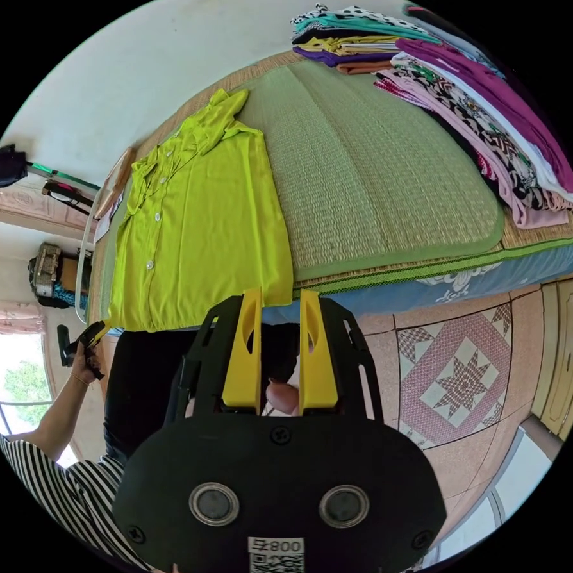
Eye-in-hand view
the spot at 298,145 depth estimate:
25 cm.
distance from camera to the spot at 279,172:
26 cm.
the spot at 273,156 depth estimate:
27 cm.
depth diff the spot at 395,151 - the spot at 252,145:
-9 cm.
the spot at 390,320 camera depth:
67 cm.
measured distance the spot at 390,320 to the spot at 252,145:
76 cm.
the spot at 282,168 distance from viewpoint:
26 cm.
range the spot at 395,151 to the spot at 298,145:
16 cm.
